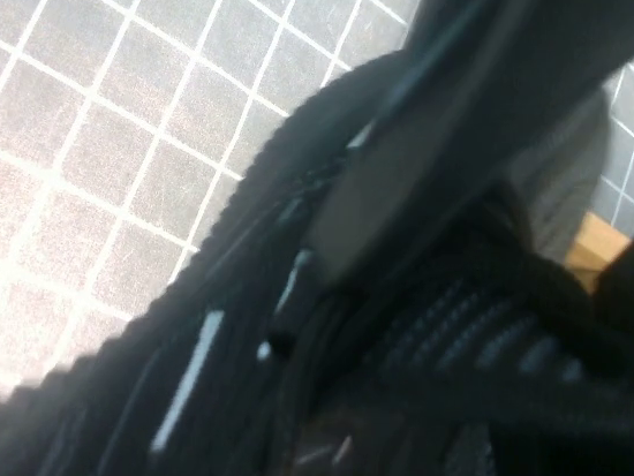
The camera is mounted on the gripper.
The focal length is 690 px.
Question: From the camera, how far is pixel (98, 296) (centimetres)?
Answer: Around 35 cm.

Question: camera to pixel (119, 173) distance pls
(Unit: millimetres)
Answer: Around 363 mm.

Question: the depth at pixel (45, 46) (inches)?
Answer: Around 14 in.

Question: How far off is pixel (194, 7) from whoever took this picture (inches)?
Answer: Around 15 in.

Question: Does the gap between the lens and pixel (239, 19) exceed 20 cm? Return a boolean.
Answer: True

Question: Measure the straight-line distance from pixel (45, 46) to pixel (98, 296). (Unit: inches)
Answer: Around 5 in.

